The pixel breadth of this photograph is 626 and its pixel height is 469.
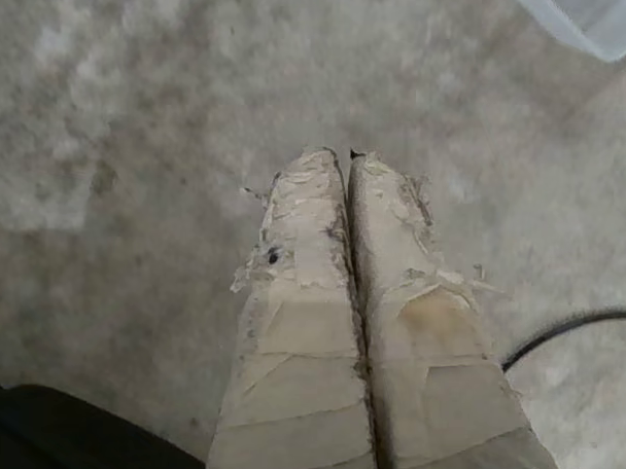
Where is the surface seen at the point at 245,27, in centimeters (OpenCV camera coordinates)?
(-5.0, -15.3, 48.6)

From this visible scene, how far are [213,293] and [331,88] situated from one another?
0.186m

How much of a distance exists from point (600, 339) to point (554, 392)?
57 millimetres

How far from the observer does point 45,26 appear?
0.487 meters

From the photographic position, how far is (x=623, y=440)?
1.843ft

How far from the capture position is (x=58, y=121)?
0.503m

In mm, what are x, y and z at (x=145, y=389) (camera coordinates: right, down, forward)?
(-141, 130, 553)

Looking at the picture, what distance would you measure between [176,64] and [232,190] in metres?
0.104

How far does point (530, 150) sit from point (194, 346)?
0.306 metres

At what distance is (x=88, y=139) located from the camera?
0.506 meters

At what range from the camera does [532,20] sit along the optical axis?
483mm

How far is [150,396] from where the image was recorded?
554 millimetres

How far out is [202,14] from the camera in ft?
1.589

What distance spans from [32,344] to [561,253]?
1.423 feet

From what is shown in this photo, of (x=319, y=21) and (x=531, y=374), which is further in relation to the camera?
(x=531, y=374)

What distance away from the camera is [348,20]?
1.588 ft

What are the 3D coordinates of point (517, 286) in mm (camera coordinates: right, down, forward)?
(160, 41, 530)

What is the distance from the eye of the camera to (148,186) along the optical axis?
51.4 centimetres

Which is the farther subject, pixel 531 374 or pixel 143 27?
pixel 531 374

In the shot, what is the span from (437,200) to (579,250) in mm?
118
